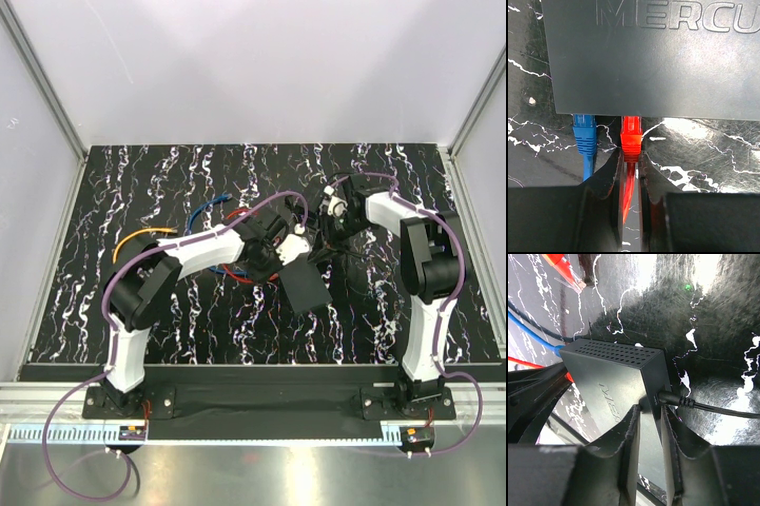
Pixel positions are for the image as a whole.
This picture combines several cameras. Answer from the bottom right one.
Prompt: Which one is closer to the lens, the point at (597, 400) or the orange plug seen at (566, 272), in this image?
Response: The orange plug seen at (566, 272) is nearer.

Prompt: Which one is closer to the lens, the point at (543, 418) or the switch box seen at (614, 385), in this image?
Response: The switch box seen at (614, 385) is nearer.

Prompt: Which one is closer to the lens, the point at (711, 370) or the point at (737, 315), in this image?
Response: The point at (737, 315) is nearer.

